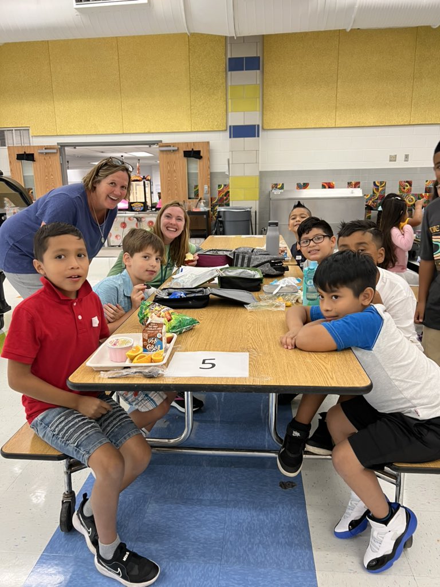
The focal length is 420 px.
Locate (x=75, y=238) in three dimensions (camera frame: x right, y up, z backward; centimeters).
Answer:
(-54, 20, -158)

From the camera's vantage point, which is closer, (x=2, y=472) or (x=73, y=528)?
(x=73, y=528)

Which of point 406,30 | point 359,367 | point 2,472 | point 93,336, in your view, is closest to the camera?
point 359,367

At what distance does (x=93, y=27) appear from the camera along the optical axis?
17.4ft

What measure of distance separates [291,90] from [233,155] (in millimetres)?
1391

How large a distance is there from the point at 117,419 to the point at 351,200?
236 inches

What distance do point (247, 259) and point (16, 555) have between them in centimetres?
202

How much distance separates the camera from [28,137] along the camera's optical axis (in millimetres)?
7773

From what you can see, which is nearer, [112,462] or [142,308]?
[112,462]

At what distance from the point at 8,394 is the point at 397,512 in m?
2.58

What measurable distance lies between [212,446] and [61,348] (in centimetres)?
109

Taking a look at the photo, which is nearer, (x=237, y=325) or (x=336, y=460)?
(x=336, y=460)

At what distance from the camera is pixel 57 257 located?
153 cm

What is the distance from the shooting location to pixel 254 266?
9.30 feet

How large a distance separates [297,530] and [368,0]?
5.55 meters

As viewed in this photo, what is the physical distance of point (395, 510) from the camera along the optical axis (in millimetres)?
1495

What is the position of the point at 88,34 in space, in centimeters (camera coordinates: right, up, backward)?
(-169, 333, -544)

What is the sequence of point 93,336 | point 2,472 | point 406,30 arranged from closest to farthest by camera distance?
1. point 93,336
2. point 2,472
3. point 406,30

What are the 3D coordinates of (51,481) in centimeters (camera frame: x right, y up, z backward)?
(-80, -89, -200)

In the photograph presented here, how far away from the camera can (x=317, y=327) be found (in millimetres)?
1473

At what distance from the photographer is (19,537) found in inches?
65.6

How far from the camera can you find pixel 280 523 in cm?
172

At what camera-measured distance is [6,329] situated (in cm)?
421
